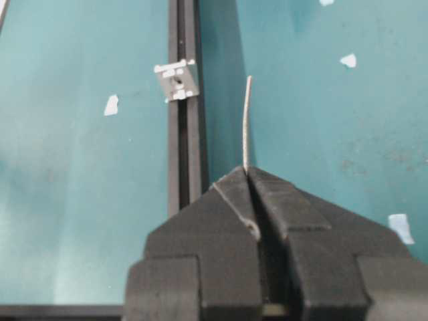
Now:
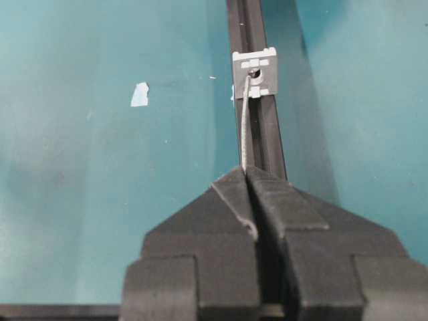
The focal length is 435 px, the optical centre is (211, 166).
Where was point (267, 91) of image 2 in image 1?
[191, 93]
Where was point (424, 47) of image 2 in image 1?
[340, 43]
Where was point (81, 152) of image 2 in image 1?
[66, 154]
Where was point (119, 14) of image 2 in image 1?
[98, 41]
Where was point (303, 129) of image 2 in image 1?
[236, 121]
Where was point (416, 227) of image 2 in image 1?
[318, 191]
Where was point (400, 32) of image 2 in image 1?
[321, 33]
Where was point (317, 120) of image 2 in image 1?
[248, 113]
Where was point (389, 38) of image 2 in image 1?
[312, 39]
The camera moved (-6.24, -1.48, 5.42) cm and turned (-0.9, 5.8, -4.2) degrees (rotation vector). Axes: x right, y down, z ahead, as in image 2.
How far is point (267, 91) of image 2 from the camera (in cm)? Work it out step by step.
In image 1: (191, 93)
Lens distortion: small
With the camera's turn undone = (191, 93) rotated by (0.9, -5.8, 4.2) degrees = (152, 82)
Parallax in x = 152 - 267 = -115 px
Pixels from centre = 152 - 211 = -59 px
Depth = (focal length · move right - pixels from centre · move ahead) / parallax = (435 · (-6.24) - (-59) · 5.42) / (-115) = (-2714.4 - (-319.78)) / (-115) = -2394.62 / (-115) = 20.8 cm
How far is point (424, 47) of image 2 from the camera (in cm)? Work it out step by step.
In image 1: (340, 43)
Lens distortion: small
With the camera's turn undone = (340, 43) rotated by (0.9, -5.8, 4.2) degrees = (302, 47)
Parallax in x = 302 - 424 = -122 px
Pixels from centre = 302 - 211 = 91 px
Depth = (focal length · move right - pixels from centre · move ahead) / parallax = (435 · (-6.24) - 91 · 5.42) / (-122) = (-2714.4 - 493.22) / (-122) = -3207.62 / (-122) = 26.3 cm
